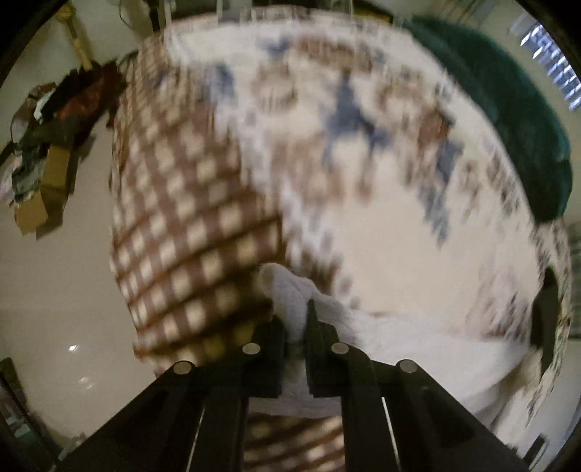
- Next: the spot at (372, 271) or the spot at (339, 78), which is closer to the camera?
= spot at (372, 271)
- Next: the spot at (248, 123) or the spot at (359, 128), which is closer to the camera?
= spot at (248, 123)
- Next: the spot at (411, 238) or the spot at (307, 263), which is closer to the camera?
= spot at (307, 263)
